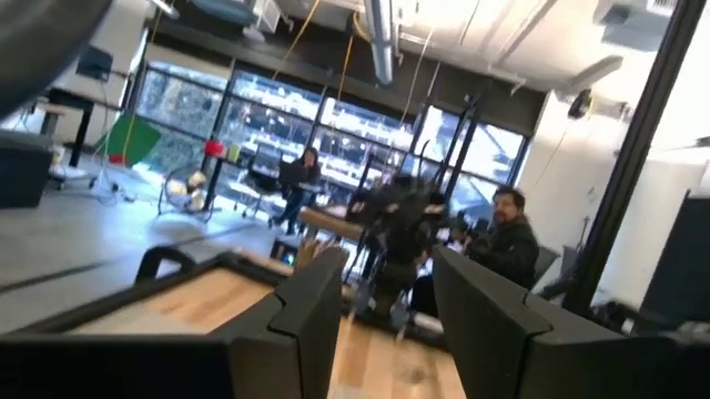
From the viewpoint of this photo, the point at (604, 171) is 418 cm away.
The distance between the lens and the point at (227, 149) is 446 cm.
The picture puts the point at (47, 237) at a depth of 243 cm.
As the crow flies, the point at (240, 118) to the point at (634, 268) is 492 cm.
